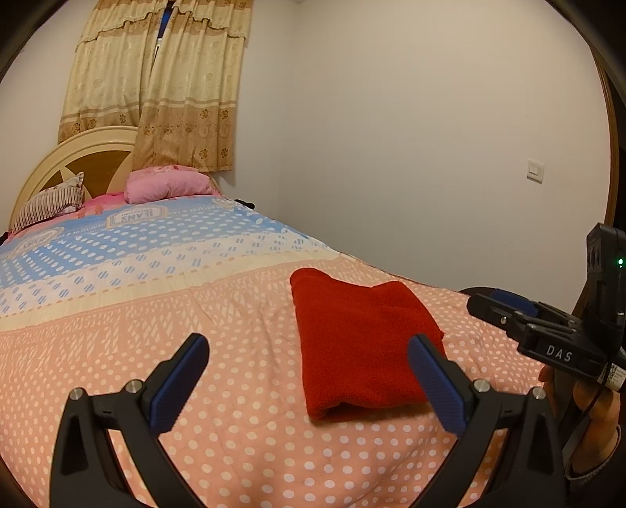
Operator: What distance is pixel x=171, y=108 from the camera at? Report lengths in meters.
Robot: Roughly 1.298 meters from the viewpoint.
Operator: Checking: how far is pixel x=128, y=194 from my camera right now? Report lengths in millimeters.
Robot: That's 1049 millimeters.
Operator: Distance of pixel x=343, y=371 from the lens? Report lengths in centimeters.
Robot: Depth: 22.5 centimeters.
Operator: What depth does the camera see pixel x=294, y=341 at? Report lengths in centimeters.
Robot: 34.1 centimeters, roughly.
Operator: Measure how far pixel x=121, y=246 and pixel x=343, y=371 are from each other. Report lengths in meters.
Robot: The distance is about 0.735 meters.
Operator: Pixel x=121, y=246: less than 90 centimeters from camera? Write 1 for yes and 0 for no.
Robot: 1
